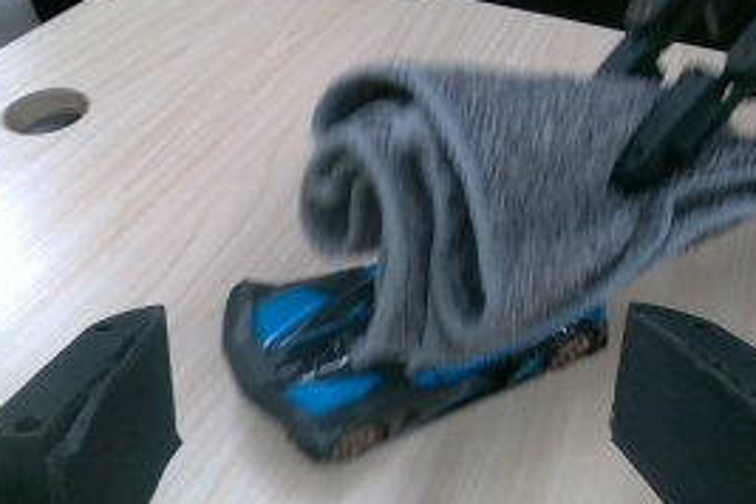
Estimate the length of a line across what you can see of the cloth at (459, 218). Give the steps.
True span ≈ 13.4 cm
Opposite edges: (301, 218), (746, 218)
Span in pixels = 746 - 301 = 445 px
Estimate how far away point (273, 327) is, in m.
0.218
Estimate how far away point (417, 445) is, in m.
0.221
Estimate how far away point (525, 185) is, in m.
0.154
